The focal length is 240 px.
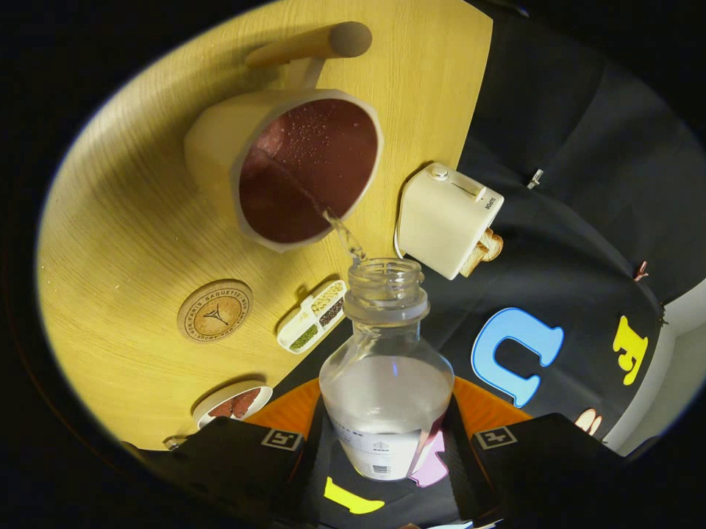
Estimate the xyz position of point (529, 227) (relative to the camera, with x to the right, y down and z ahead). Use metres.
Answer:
(0.657, -0.173, 0.727)

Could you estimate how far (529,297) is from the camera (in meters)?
0.60

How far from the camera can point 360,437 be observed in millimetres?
82

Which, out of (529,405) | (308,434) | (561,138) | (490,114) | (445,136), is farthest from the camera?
(490,114)

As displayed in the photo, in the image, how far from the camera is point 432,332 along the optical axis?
23.49 inches

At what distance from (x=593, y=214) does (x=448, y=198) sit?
3.119 ft

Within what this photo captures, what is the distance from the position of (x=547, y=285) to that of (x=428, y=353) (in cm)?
80.2

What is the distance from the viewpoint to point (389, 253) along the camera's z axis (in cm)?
56.5

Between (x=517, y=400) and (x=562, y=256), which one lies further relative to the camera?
(x=562, y=256)

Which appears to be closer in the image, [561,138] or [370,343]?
[370,343]

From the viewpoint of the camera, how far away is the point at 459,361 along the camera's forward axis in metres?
0.55

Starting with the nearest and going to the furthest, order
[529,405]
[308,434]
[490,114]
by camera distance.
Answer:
[308,434], [529,405], [490,114]

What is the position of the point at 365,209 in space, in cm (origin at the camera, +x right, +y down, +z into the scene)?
(1.8, -9.9, 36.4)

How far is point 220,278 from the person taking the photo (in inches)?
8.27

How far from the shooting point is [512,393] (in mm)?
471

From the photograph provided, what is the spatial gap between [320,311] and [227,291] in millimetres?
183

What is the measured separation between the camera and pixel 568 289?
1.941ft

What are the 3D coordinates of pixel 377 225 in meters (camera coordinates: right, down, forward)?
(0.043, -0.080, 0.428)

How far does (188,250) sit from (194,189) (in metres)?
0.06

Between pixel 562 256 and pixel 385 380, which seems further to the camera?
pixel 562 256

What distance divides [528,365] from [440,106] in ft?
2.52

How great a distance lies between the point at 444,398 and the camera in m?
0.09

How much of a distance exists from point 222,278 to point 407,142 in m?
0.32
